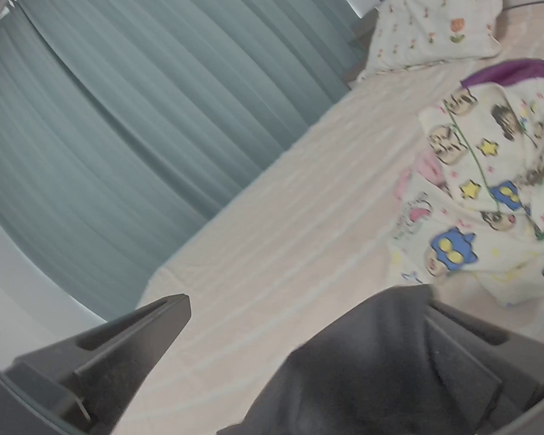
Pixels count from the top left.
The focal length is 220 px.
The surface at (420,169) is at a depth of 23.5 cm.
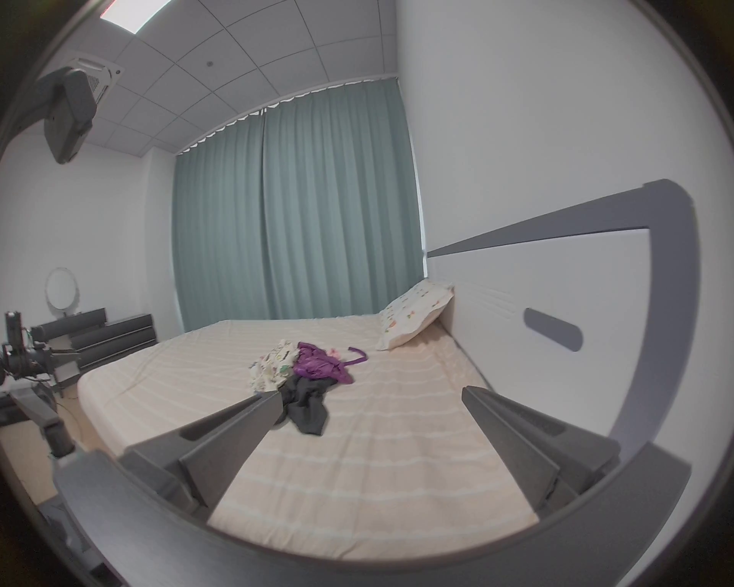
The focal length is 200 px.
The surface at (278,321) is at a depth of 160.7 cm.
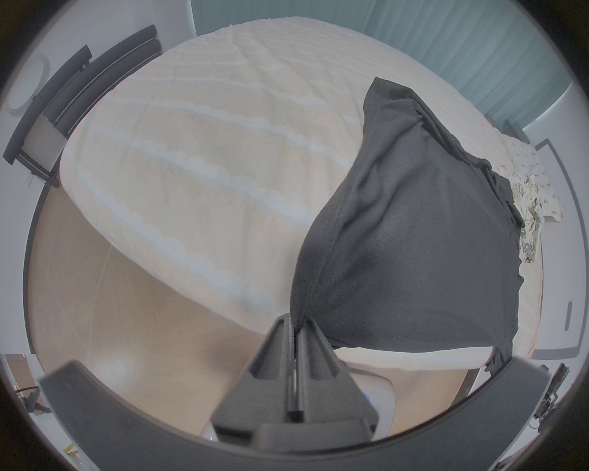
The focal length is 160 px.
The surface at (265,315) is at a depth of 11.7 cm.
